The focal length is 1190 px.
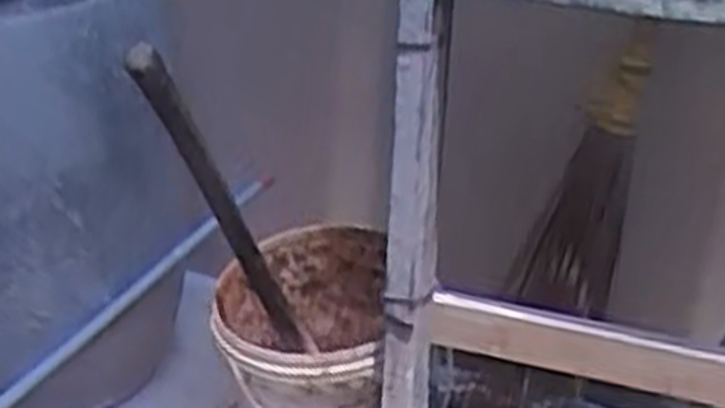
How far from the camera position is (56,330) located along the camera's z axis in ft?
5.480

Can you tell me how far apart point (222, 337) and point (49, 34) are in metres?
0.444

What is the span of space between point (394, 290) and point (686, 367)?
329 millimetres

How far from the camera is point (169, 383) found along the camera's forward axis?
196.0cm

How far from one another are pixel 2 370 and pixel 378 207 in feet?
2.281

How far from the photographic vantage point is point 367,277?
1.749m

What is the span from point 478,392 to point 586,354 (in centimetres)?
59.7

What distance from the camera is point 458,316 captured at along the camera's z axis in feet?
4.528

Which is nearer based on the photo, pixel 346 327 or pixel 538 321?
pixel 538 321

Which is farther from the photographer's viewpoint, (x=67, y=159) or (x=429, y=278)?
(x=67, y=159)

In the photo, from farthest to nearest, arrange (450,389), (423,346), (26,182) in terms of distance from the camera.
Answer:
(450,389) → (26,182) → (423,346)

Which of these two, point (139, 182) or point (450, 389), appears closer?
point (139, 182)

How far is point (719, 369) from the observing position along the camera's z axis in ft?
4.285

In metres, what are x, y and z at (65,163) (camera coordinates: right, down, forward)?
(-0.395, -0.053, 1.571)

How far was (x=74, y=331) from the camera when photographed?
169.4cm

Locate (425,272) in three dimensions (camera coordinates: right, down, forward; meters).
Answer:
(0.073, 0.080, 1.395)

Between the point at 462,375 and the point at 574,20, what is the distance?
92.6cm

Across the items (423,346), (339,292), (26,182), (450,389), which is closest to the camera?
(423,346)

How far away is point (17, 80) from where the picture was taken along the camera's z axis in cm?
148.7

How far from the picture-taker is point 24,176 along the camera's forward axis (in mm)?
1561

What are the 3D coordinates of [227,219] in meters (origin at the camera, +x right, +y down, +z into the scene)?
(-0.174, 0.020, 1.531)

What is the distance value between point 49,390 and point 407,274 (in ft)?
2.590

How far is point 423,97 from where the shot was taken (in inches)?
47.44
